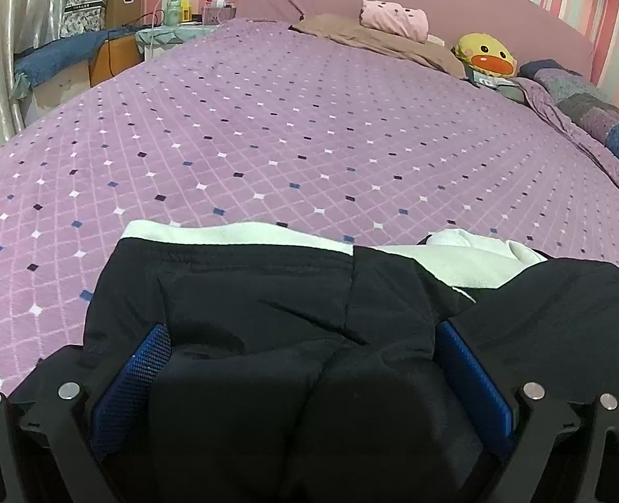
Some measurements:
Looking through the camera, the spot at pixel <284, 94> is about 42cm away.
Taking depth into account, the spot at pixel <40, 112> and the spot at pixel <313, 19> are 121cm apart.
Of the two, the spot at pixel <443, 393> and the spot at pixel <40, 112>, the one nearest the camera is the spot at pixel <443, 393>.
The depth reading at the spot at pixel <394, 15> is 99cm.
